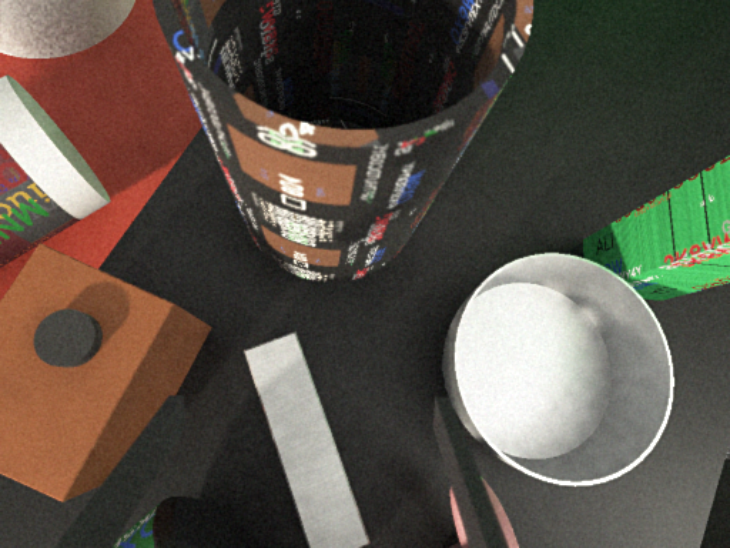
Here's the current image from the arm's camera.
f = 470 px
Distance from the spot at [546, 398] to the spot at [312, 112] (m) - 0.193 m
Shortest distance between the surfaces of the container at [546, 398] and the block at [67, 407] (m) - 0.112 m
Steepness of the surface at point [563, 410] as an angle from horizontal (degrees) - 0 deg
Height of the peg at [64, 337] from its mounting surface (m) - 0.006 m
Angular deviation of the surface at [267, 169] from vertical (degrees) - 0 deg
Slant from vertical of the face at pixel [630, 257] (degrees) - 0 deg
